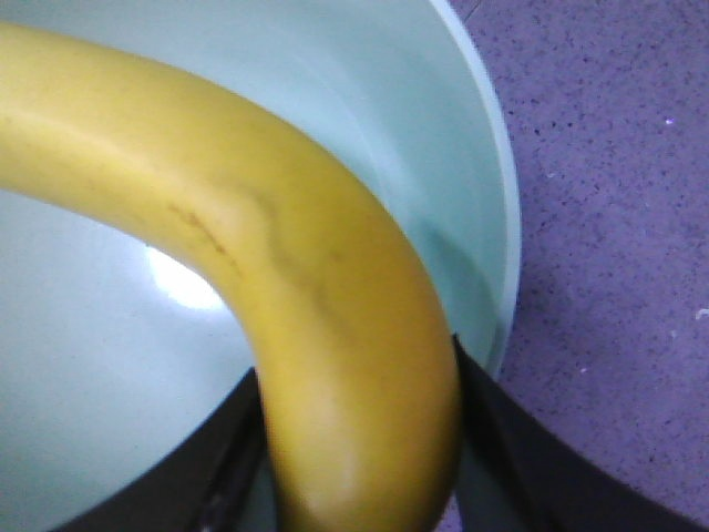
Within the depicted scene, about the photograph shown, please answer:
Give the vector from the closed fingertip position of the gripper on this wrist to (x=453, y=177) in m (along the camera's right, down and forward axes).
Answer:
(0.031, -0.057, 0.062)

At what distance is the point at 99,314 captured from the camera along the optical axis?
210mm

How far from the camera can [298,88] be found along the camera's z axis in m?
0.202

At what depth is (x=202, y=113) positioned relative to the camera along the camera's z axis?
0.094m

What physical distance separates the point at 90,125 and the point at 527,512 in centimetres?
8.7

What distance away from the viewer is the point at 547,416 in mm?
271

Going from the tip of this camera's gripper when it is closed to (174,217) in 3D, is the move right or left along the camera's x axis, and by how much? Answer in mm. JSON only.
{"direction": "left", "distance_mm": 33}

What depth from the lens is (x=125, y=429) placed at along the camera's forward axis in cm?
19.8

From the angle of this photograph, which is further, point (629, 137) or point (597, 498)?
point (629, 137)

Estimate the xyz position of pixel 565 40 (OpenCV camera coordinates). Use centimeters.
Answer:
(10.3, -10.2, 26.4)

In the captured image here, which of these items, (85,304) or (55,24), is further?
(85,304)

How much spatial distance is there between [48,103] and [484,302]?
12.7cm

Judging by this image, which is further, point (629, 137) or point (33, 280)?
point (629, 137)

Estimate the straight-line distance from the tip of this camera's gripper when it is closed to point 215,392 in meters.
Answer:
0.116

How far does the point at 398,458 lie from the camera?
86 mm

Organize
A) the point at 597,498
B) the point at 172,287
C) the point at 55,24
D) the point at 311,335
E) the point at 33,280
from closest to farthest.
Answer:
the point at 597,498 → the point at 311,335 → the point at 55,24 → the point at 33,280 → the point at 172,287

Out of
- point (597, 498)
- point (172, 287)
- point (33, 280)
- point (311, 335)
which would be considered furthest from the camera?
point (172, 287)

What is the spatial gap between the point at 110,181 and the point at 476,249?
11.6 centimetres

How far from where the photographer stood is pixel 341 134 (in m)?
0.208

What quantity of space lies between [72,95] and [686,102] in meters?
0.290

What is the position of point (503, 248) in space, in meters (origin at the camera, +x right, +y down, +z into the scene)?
(0.045, -0.001, 0.162)

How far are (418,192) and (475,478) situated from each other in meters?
0.121

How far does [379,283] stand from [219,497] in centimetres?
3.9

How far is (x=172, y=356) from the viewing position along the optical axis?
218 mm

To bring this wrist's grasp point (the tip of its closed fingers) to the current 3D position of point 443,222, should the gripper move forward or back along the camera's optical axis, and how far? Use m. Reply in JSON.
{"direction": "forward", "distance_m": 0.073}

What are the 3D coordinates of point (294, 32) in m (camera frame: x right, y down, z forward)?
(-0.019, -0.074, 0.184)

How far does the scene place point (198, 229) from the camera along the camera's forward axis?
0.091 m
